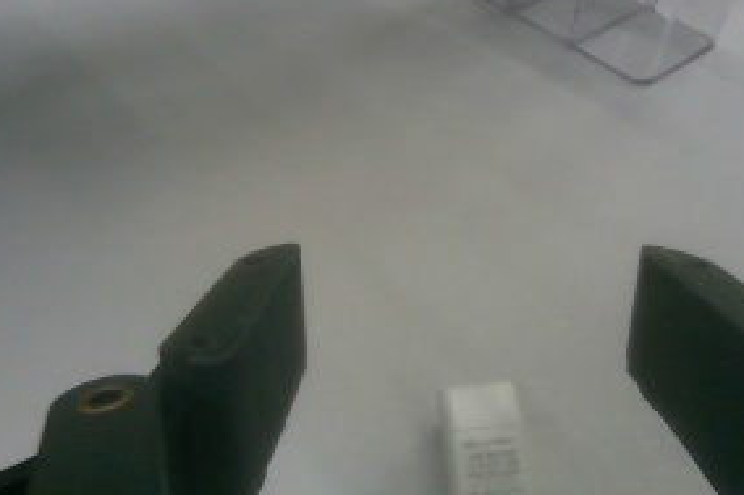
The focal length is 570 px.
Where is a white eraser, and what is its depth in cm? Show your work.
Pixel: (493, 467)
Edge pixels: (449, 477), (525, 469)
Size in the image = sqrt((525 - 449)^2 + (477 - 469)^2) = 76 px
Physical size ≈ 1.7 cm
Depth = focal length * physical size / size in the image = 570 * 1.7 / 76 = 12.8 cm
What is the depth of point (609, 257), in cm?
19.3
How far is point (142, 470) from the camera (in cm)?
5.5
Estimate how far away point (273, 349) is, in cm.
8.1
